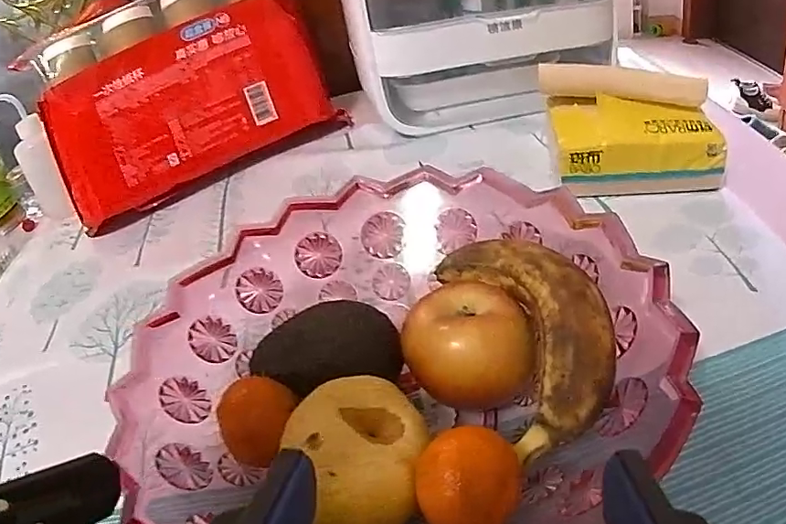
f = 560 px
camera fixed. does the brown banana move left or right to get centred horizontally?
Left.

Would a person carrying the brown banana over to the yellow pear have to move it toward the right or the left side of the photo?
Left.

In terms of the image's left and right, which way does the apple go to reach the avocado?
Left.

